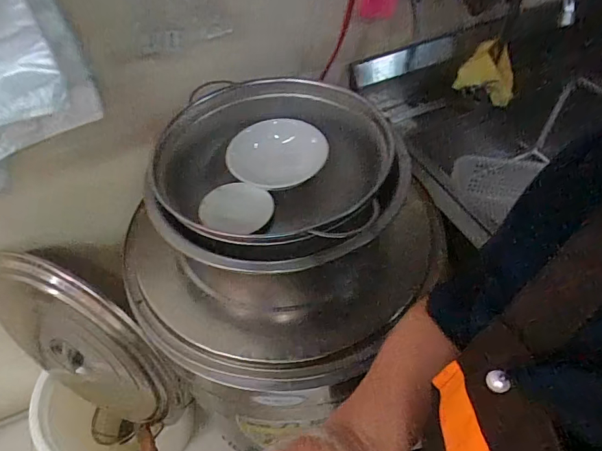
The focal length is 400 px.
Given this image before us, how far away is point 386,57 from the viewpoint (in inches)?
35.31

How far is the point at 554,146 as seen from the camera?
3.679ft

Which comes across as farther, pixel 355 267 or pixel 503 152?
pixel 503 152

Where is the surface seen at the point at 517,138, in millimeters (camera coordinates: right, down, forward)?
(534, -217, 1060)

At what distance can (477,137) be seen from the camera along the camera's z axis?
995 millimetres

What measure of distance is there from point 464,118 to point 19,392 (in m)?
1.492

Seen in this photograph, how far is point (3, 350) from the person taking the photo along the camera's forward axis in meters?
1.071

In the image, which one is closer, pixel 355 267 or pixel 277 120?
pixel 355 267

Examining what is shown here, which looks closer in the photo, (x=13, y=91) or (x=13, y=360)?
(x=13, y=91)

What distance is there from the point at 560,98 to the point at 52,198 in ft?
3.990

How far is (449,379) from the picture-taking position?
28.6 centimetres

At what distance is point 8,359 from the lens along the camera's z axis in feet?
3.595

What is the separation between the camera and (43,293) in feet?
2.314

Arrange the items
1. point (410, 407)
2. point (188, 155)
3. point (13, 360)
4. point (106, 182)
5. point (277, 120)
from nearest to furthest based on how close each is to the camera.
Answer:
1. point (410, 407)
2. point (188, 155)
3. point (277, 120)
4. point (106, 182)
5. point (13, 360)

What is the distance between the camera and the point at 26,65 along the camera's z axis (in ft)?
1.638

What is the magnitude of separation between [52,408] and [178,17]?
106.3 cm

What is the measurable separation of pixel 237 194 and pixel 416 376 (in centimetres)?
43.2

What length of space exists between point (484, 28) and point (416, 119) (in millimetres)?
242

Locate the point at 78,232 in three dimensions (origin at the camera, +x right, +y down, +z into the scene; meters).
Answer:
(-0.555, 0.018, 0.961)

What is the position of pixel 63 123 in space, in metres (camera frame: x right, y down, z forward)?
(-0.390, -0.168, 0.637)

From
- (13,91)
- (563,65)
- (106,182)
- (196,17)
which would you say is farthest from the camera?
(563,65)

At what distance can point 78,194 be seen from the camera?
85.9 centimetres

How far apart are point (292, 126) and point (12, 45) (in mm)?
422
